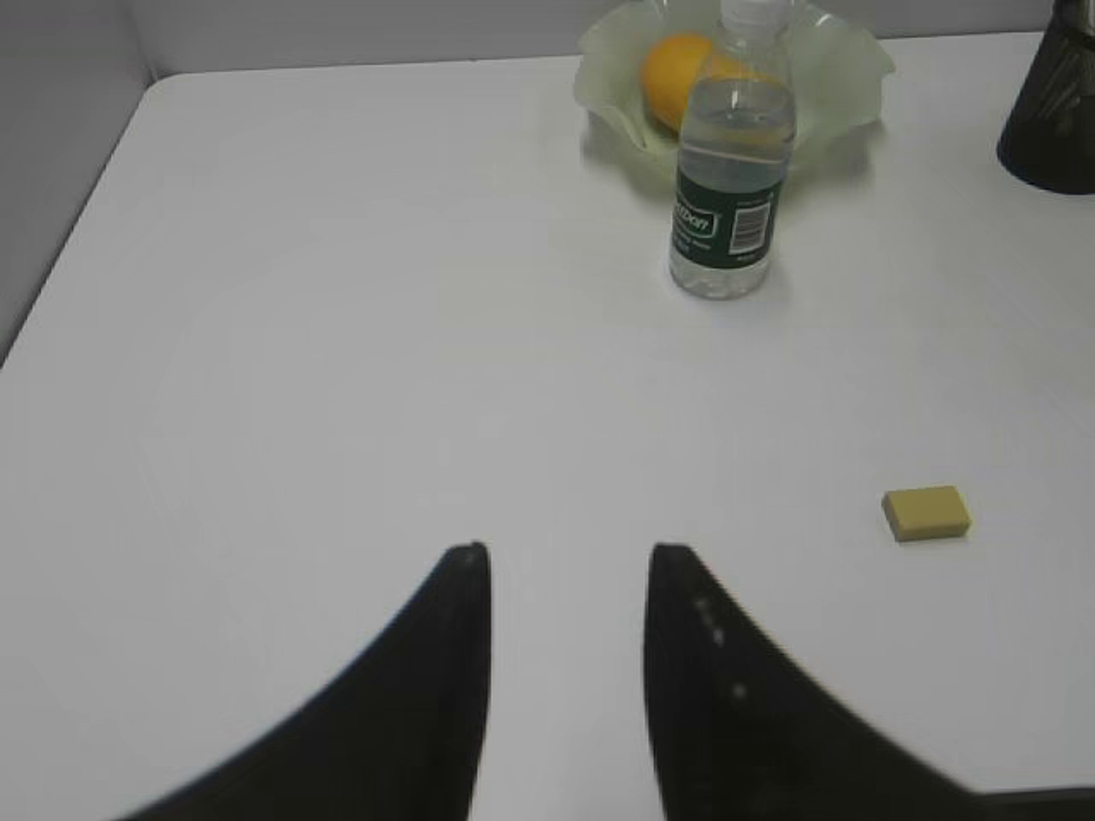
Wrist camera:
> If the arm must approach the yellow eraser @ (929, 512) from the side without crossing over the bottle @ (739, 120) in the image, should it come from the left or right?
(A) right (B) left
(A) right
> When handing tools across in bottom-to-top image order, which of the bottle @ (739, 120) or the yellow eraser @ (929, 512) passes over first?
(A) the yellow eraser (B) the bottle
(A) the yellow eraser
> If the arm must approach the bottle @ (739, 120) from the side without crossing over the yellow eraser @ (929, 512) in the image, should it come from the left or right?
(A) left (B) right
(A) left
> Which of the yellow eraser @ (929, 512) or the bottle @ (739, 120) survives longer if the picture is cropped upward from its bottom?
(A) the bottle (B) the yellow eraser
(A) the bottle
